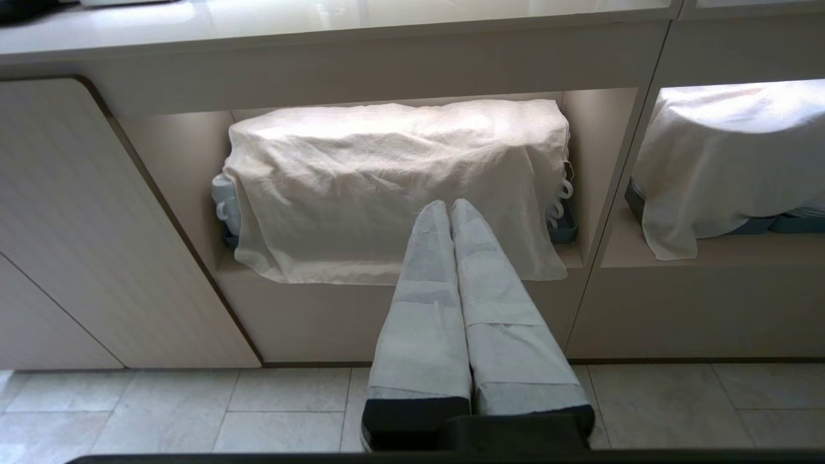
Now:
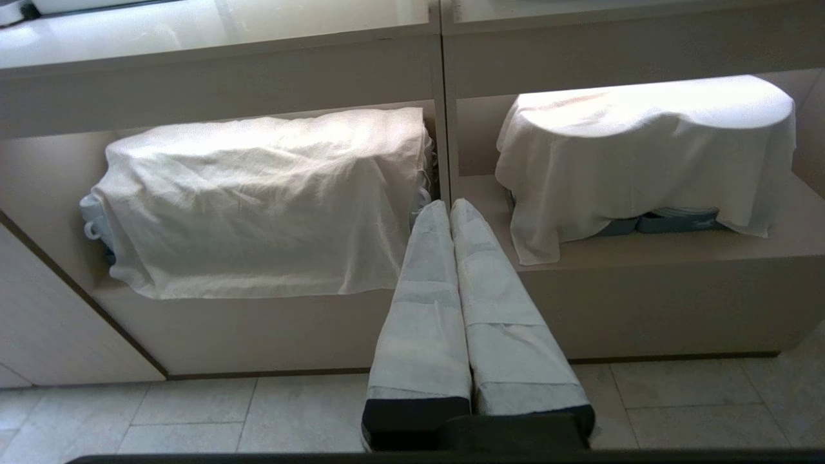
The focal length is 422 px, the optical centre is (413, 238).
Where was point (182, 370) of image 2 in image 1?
[277, 358]
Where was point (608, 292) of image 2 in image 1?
[737, 291]
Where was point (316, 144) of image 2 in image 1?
[455, 131]
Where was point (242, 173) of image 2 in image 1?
[377, 157]
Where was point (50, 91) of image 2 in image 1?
[255, 63]
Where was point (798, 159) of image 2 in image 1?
out of view
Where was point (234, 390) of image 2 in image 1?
[330, 380]
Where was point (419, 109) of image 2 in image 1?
[552, 102]
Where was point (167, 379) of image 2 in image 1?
[262, 366]
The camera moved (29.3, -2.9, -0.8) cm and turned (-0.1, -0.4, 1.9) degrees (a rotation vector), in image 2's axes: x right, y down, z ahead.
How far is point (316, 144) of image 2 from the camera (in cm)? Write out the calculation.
Same point in image 1: (455, 131)
Lens distortion: small
Without the rotation = (455, 131) rotated by (0.1, 0.4, -1.9) degrees = (454, 129)
Disparity in x = 454 − 316 = 138 px
Pixels from centre = 454 − 413 = 41 px
Depth = (focal length × move right − pixels from centre × move ahead) ÷ disparity = (422 × 29.3 − 41 × (-0.8)) ÷ 138 = (12364.6 − (-32.8)) ÷ 138 = 12397.4 ÷ 138 = 89.8 cm
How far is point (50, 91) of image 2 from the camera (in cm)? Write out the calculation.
Same point in image 1: (255, 63)
Lens distortion: small
Without the rotation = (255, 63) rotated by (0.1, 0.4, -1.9) degrees = (253, 68)
Disparity in x = 253 − 50 = 203 px
Pixels from centre = 253 − 413 = -160 px
Depth = (focal length × move right − pixels from centre × move ahead) ÷ disparity = (422 × 29.3 − (-160) × (-0.8)) ÷ 203 = (12364.6 − 128) ÷ 203 = 12236.6 ÷ 203 = 60.3 cm
